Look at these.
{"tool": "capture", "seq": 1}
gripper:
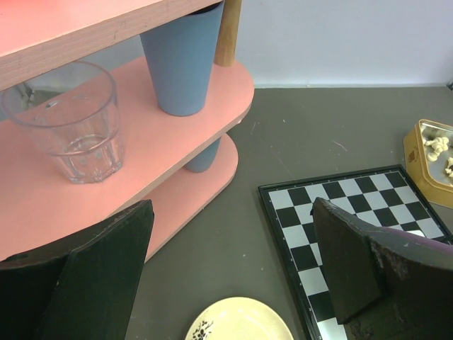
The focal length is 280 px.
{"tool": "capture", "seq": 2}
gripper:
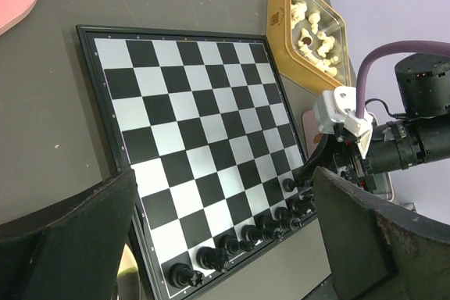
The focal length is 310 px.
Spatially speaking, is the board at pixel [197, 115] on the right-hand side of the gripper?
no

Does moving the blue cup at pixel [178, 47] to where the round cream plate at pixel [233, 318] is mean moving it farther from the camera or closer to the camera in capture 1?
farther

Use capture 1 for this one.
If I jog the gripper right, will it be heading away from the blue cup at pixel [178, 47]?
yes

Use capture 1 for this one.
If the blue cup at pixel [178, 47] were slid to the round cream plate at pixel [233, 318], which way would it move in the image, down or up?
down

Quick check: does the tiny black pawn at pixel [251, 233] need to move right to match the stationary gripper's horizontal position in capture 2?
no

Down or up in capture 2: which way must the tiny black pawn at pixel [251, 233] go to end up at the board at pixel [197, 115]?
up

